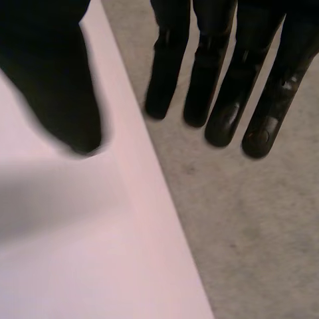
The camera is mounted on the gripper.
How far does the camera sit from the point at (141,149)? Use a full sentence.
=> The distance from the camera to the point at (141,149) comes out to 61.4 cm.
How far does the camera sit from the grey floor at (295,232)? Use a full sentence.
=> The distance from the camera to the grey floor at (295,232) comes out to 53.5 cm.
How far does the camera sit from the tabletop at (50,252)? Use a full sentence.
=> The distance from the camera to the tabletop at (50,252) comes out to 32.3 cm.
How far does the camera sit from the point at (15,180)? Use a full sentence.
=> The distance from the camera to the point at (15,180) comes out to 31.8 cm.
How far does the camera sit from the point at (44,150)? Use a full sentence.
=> The distance from the camera to the point at (44,150) comes out to 36.9 cm.
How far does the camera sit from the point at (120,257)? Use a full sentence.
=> The distance from the camera to the point at (120,257) comes out to 42.4 cm.
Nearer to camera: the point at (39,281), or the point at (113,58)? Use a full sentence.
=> The point at (39,281) and the point at (113,58) differ in depth, and the closer of them is the point at (39,281).
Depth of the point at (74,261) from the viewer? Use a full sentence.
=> The point at (74,261) lies at roughly 34.8 cm from the camera.
